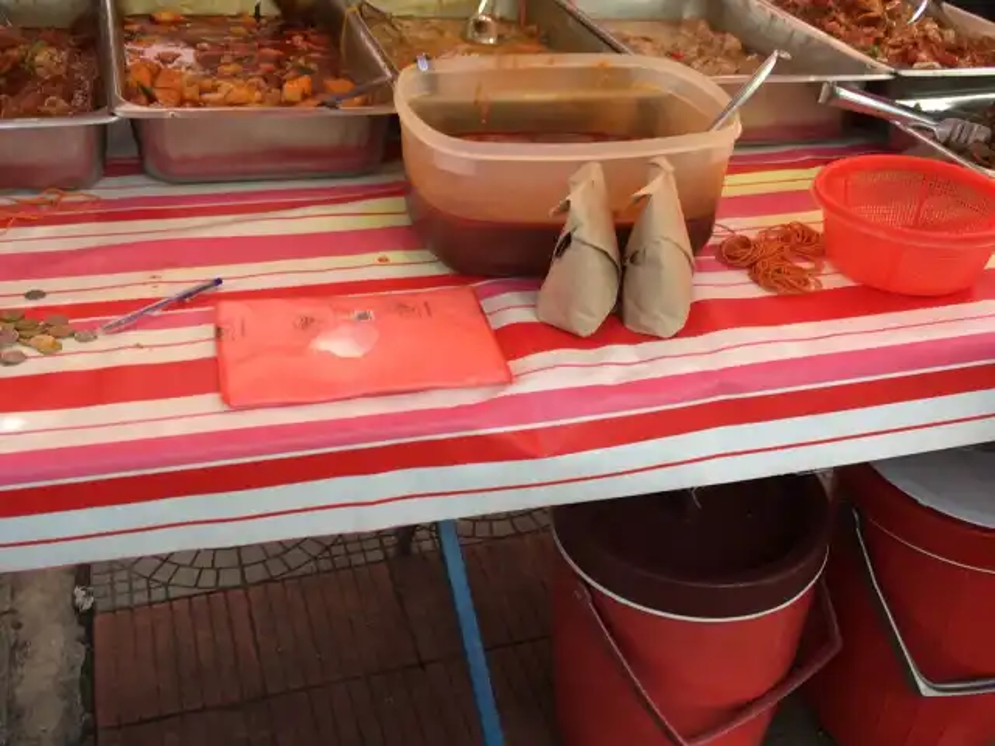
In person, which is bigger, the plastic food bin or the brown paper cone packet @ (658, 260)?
the plastic food bin
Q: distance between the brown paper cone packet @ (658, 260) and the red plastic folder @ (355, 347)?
0.30 metres
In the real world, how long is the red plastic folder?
0.26 metres
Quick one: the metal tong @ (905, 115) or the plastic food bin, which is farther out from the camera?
the metal tong
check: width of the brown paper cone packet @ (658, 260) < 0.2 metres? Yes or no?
yes
